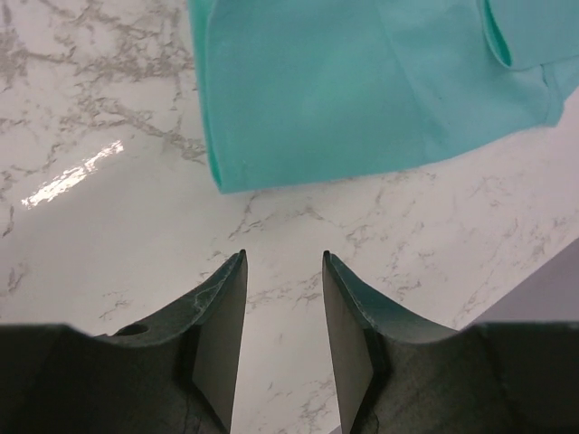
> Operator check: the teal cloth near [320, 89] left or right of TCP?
right
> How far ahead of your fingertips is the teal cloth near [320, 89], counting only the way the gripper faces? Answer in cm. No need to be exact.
11
